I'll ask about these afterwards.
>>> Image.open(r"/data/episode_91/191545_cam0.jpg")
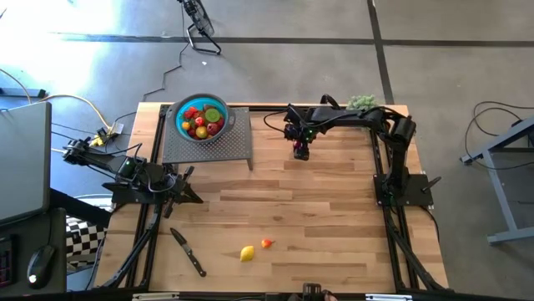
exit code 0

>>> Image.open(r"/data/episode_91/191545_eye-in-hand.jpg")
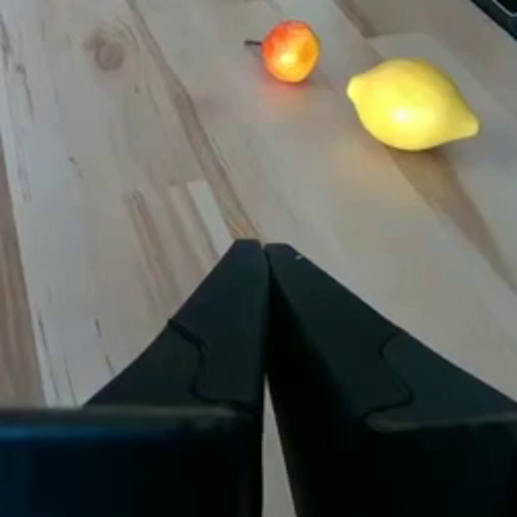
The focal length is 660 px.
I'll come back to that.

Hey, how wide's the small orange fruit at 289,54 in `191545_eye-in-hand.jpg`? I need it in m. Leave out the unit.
0.031
